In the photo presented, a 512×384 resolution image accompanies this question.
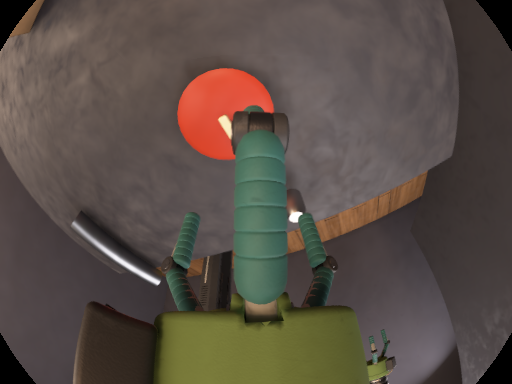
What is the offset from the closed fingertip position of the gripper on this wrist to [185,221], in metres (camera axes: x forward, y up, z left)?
(0.002, -0.024, 0.053)

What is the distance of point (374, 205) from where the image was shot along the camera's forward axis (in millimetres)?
1380

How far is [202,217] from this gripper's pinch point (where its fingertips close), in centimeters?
15.7

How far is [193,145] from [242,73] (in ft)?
0.276

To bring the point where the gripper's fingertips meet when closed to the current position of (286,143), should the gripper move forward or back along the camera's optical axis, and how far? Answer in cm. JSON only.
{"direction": "back", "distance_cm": 8.4}

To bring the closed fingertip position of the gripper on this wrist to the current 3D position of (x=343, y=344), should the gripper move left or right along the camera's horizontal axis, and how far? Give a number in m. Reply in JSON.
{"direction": "right", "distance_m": 0.026}

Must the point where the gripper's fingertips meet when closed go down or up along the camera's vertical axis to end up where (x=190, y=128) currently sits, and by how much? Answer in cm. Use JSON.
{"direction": "up", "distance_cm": 6.0}

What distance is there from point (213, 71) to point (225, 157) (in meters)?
0.086

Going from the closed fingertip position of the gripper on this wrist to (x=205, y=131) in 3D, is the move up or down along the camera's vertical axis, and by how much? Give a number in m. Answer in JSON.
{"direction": "up", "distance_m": 0.057}

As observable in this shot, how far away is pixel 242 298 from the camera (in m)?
0.040

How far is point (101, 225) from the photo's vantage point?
0.278 meters

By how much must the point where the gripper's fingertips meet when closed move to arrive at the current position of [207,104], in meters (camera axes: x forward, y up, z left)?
(0.007, 0.077, 0.038)

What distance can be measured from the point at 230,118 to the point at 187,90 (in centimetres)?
4.8

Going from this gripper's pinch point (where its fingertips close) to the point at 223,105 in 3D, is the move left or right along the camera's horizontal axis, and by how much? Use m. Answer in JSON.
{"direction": "left", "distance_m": 0.024}

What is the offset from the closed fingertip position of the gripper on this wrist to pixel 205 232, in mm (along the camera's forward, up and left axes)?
(155, -69, 82)

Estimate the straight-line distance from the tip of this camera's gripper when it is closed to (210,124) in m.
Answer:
0.075

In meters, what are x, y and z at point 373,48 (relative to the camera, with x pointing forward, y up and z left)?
(0.112, 0.152, -0.125)

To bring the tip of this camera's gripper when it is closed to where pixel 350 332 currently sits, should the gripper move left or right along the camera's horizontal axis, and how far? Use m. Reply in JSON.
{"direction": "right", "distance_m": 0.031}

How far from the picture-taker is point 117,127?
159mm

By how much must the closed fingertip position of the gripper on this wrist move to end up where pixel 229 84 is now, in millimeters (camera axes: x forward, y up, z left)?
(-3, 90, 18)
